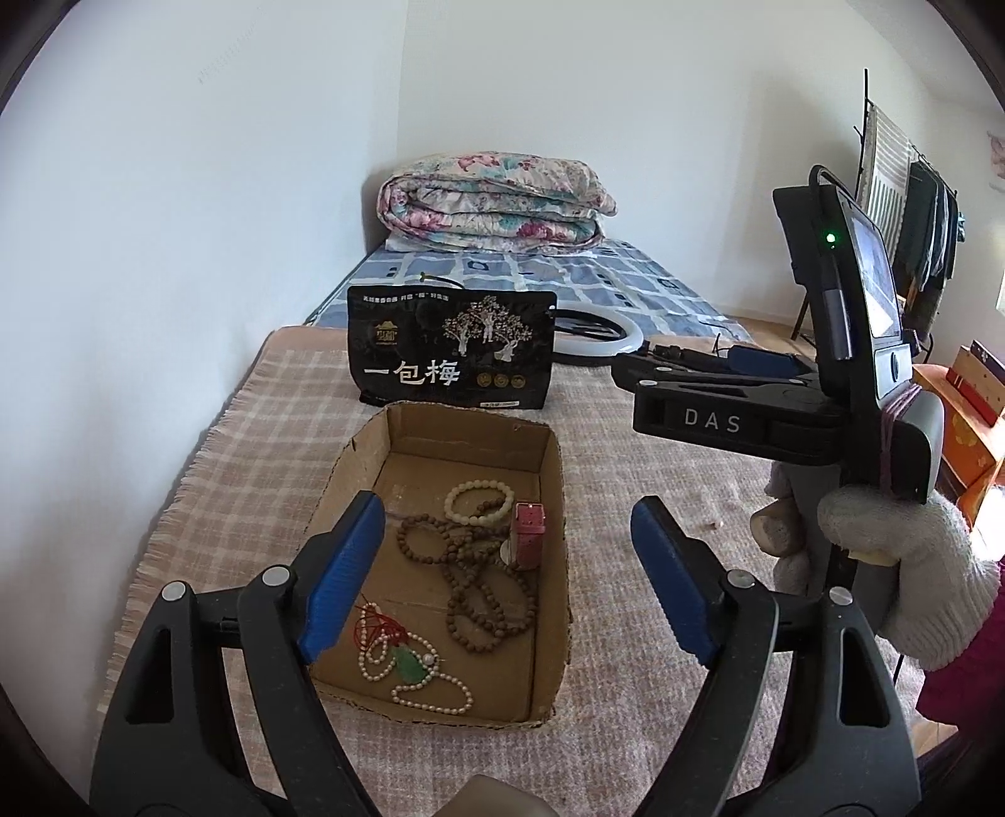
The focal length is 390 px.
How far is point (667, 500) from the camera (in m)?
0.363
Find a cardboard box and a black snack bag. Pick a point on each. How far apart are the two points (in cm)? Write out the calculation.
Cardboard box: pixel (413, 452), depth ≈ 38.2 cm
Black snack bag: pixel (434, 344), depth ≈ 43.2 cm
Difference in the image plane ≈ 11.5 cm
Depth difference = 43.2 − 38.2 = 5.0 cm
Total distance = √(difference in the image plane² + depth difference²) = √(11.5² + 5.0²) = 12.5 cm
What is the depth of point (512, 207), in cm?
109.7
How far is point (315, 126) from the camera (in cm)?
58.1
